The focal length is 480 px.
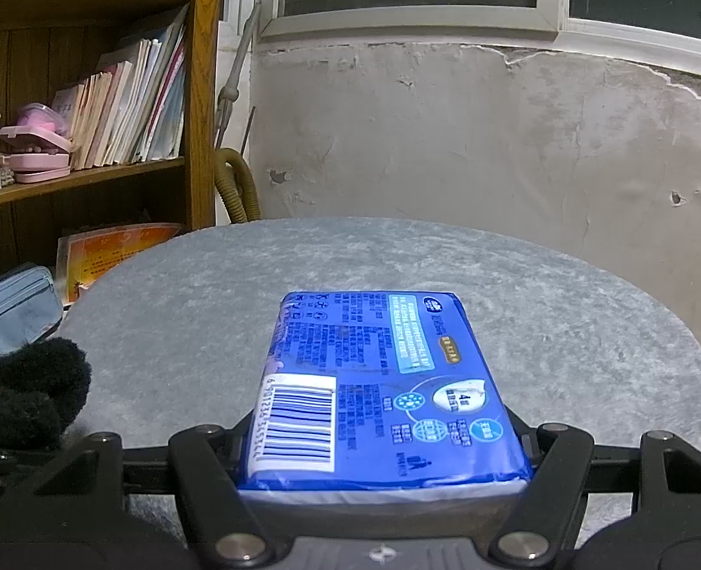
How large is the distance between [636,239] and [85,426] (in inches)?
37.81

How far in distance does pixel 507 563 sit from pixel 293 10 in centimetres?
140.3

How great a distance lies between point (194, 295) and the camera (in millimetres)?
423

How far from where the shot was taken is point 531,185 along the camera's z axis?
3.091ft

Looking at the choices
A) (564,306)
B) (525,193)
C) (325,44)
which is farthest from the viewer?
(325,44)

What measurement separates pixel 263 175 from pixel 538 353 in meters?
1.142

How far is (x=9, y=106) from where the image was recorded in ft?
2.347

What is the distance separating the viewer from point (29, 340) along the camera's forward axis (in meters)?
0.703

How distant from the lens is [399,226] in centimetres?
68.1

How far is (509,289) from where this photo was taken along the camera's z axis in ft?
1.540

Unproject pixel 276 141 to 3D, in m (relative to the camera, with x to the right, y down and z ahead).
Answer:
(-0.209, -0.399, 1.291)

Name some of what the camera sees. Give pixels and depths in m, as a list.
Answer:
- wooden bookshelf (205,51): 0.807 m
- blue pouch (8,312): 0.668 m
- blue tissue pack (379,393): 0.110 m

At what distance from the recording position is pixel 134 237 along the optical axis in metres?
0.921

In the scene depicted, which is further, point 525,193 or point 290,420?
point 525,193

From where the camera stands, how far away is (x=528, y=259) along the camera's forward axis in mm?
565

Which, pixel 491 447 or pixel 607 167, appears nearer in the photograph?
pixel 491 447

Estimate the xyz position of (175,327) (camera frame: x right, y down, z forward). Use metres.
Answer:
(-0.138, 0.033, 0.361)

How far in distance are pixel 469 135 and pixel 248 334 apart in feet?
2.627
